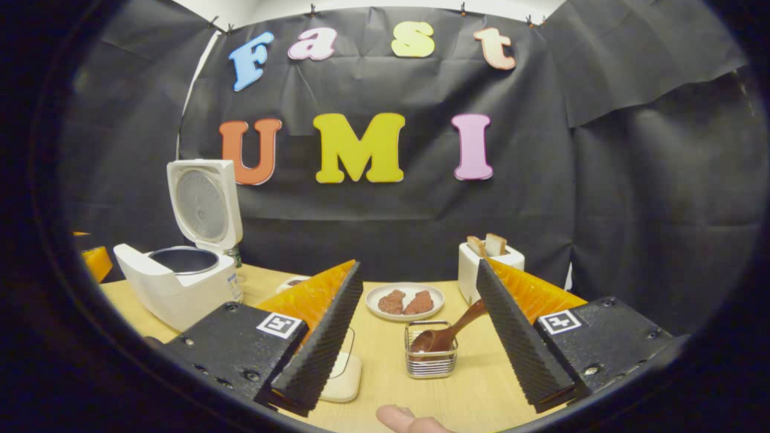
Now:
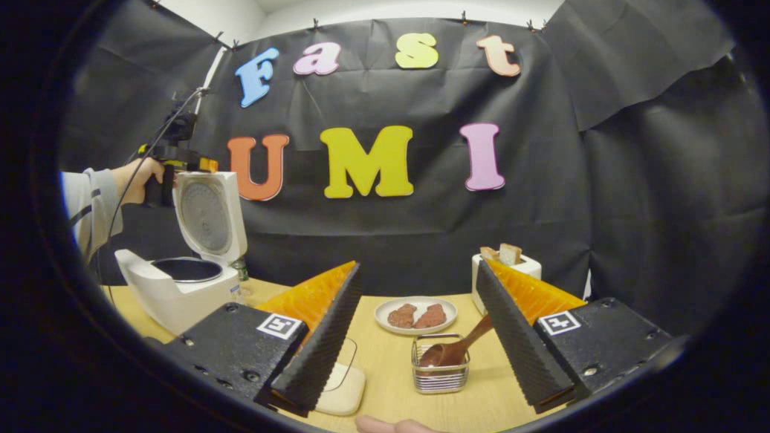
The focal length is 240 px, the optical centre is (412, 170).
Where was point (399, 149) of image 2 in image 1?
[391, 137]
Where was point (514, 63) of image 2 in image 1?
[510, 56]
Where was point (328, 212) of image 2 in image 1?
[320, 197]
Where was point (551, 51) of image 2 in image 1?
[548, 47]
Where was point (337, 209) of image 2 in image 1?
[329, 193]
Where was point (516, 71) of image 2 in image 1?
[511, 65]
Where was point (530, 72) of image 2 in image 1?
[525, 66]
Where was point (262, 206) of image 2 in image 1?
[254, 190]
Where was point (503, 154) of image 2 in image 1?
[493, 146]
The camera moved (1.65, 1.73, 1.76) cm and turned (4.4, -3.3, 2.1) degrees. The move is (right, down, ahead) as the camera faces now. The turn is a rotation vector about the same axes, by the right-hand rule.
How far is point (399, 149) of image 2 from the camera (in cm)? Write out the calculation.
In image 1: (391, 137)
Lens distortion: small
Corrected for the turn = (391, 137) rotated by (-4.4, 3.3, -2.1) degrees = (404, 156)
Parallax in y = 156 - 149 = 7 px, too small to triangulate
Depth by eye ≈ 95.1 cm
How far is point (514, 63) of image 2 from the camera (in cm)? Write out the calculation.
In image 1: (510, 56)
Lens distortion: too large to triangulate
Depth by eye ≈ 98.4 cm
